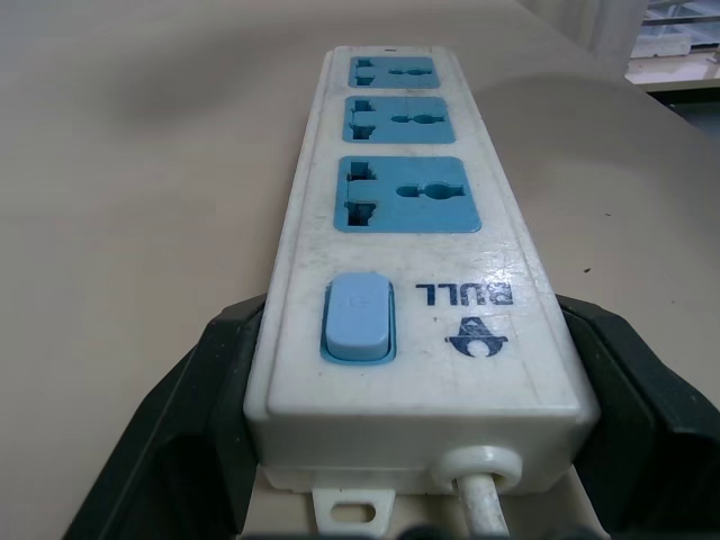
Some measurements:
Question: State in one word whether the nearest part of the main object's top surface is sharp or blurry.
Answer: Sharp

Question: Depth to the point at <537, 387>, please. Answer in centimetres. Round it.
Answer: about 7 cm

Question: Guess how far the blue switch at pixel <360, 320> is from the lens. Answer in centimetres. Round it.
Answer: about 8 cm

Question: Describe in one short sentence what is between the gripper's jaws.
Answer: A white power strip with blue sockets is between the gripper's black jaws.

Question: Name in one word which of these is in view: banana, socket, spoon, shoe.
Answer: Socket

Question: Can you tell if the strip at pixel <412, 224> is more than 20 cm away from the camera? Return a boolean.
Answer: false

